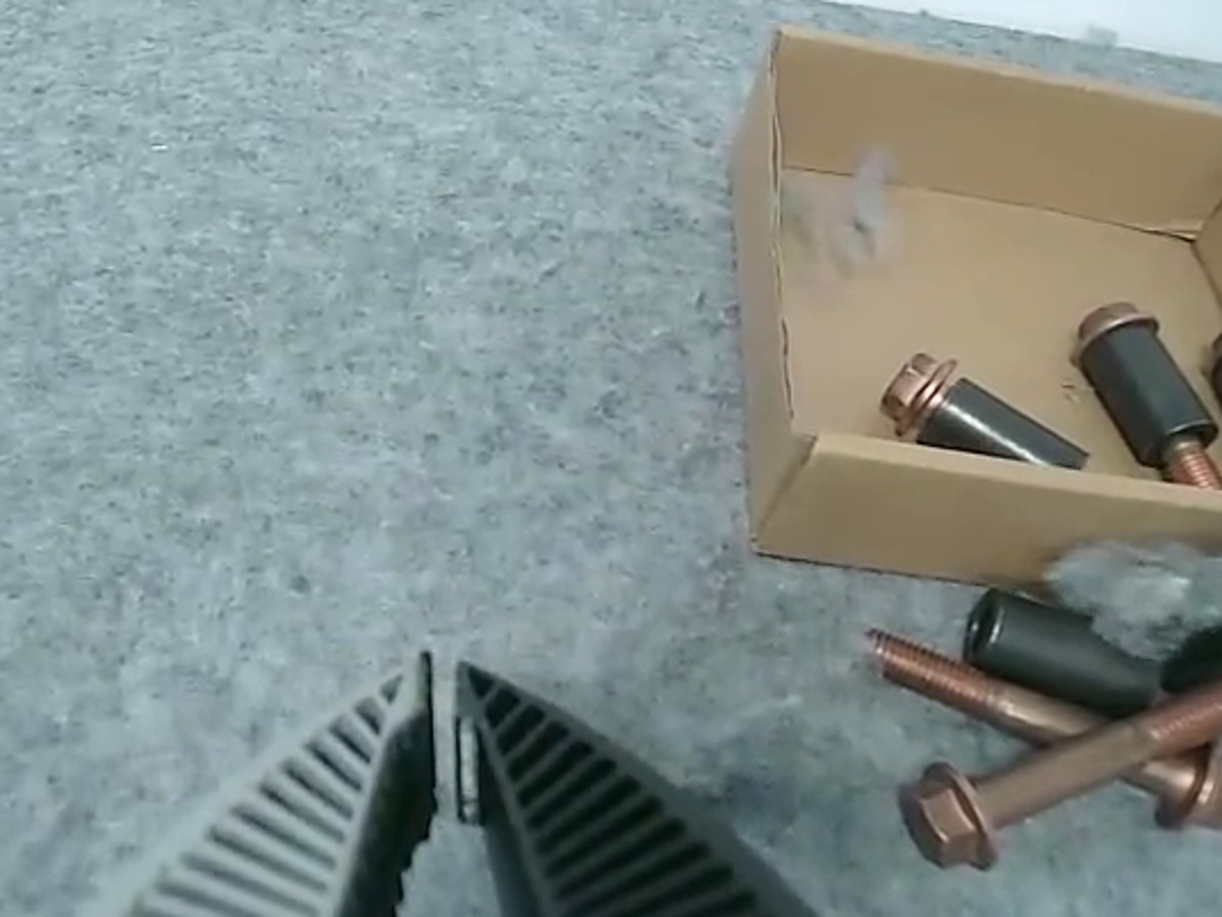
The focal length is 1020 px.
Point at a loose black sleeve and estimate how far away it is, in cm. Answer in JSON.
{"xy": [1065, 646], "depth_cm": 20.0}
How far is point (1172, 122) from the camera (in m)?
0.284
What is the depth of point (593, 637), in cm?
19.9
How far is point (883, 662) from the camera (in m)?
0.201
